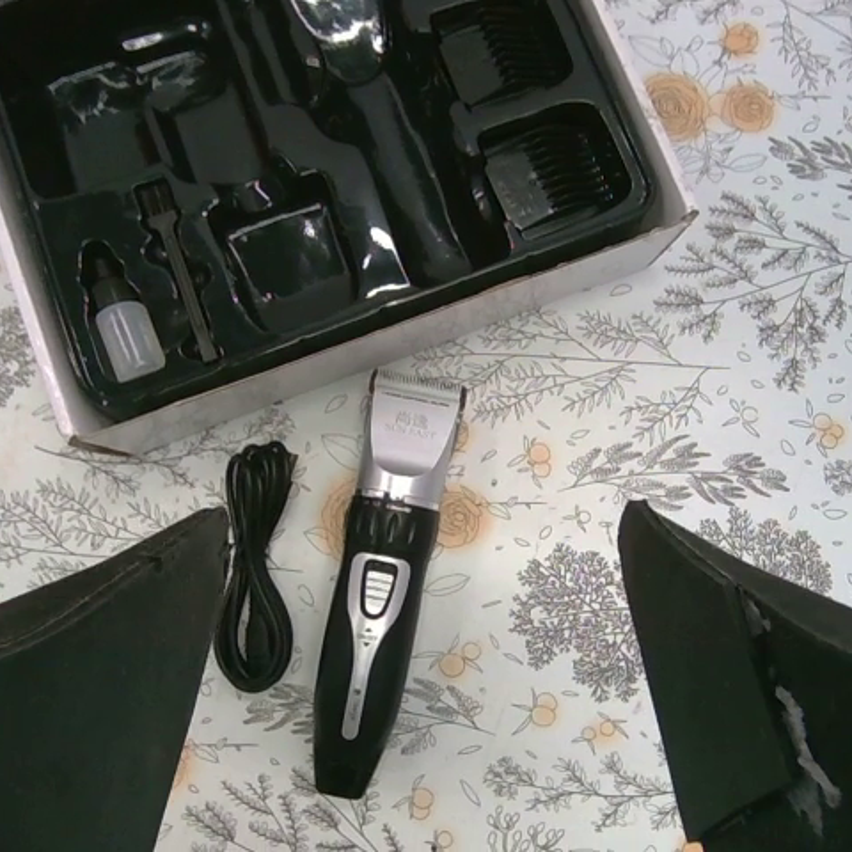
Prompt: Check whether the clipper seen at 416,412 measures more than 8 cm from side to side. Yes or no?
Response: No

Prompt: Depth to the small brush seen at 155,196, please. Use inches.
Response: The depth is 11.5 in.

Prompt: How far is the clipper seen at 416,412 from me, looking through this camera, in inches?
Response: Close to 12.1 in.

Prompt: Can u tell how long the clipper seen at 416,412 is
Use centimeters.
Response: Looks like 18.0 cm.

